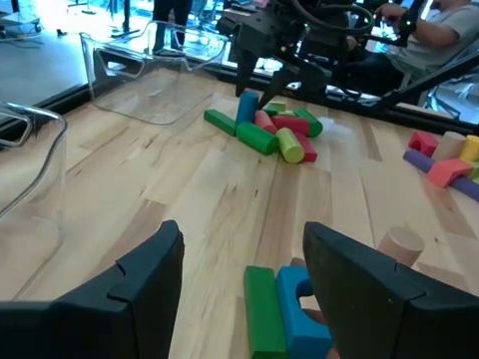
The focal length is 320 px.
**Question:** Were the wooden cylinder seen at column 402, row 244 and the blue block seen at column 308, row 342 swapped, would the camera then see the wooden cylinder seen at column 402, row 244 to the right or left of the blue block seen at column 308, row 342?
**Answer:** left

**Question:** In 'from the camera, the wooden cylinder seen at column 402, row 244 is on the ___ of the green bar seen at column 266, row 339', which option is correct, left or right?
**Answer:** right

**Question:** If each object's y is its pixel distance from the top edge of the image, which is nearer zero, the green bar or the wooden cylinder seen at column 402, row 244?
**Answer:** the wooden cylinder

